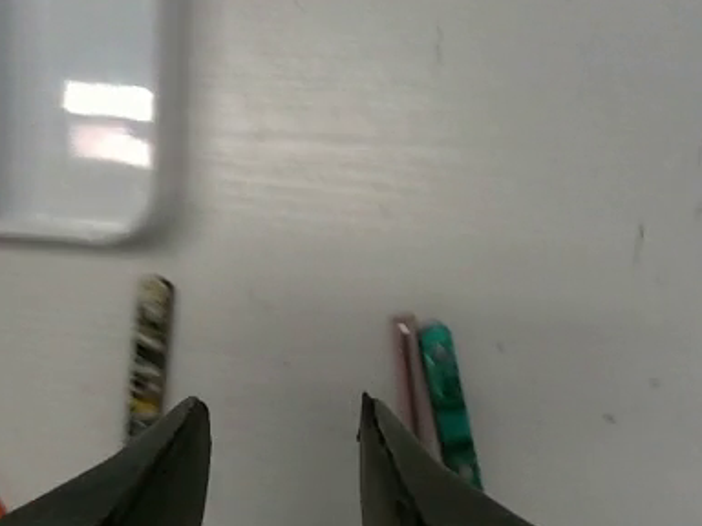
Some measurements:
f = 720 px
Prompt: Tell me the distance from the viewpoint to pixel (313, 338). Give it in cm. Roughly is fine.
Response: 27 cm

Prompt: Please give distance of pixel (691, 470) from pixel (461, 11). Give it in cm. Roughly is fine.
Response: 19 cm

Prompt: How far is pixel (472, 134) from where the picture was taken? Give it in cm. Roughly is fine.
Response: 27 cm

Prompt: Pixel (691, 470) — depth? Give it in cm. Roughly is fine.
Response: 28 cm

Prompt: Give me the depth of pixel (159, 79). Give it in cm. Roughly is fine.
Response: 25 cm

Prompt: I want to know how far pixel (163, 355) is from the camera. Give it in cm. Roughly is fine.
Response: 26 cm

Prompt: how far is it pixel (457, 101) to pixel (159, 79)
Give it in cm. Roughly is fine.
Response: 10 cm

